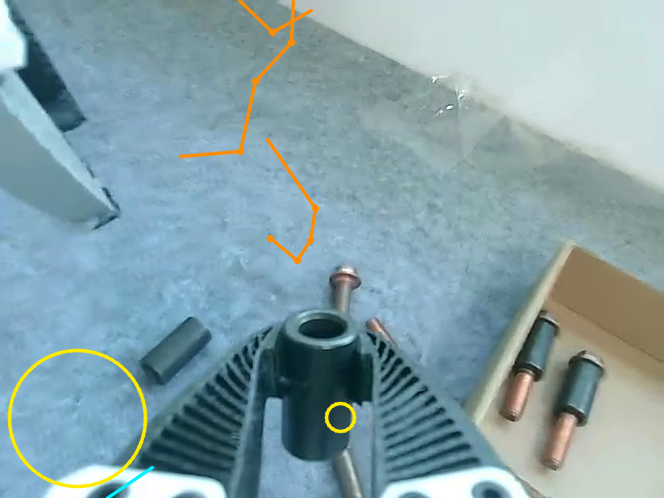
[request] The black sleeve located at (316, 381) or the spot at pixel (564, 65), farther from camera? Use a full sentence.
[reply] Between the black sleeve located at (316, 381) and the spot at pixel (564, 65), the object deeper in the scene is the spot at pixel (564, 65).
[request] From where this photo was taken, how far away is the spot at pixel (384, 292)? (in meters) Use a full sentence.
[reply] The distance from the camera to the spot at pixel (384, 292) is 0.307 m.
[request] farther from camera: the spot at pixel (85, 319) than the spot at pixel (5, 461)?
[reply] yes
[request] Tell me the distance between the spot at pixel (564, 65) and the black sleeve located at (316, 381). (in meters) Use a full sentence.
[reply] Measured point to point, the spot at pixel (564, 65) and the black sleeve located at (316, 381) are 0.427 m apart.
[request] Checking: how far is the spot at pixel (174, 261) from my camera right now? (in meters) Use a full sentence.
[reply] The spot at pixel (174, 261) lies at roughly 0.294 m from the camera.
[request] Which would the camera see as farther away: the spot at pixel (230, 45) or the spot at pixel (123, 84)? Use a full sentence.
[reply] Of the two, the spot at pixel (230, 45) and the spot at pixel (123, 84), the farther is the spot at pixel (230, 45).
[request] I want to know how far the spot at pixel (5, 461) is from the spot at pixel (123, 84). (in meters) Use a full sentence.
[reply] The real-world distance between the spot at pixel (5, 461) and the spot at pixel (123, 84) is approximately 0.316 m.
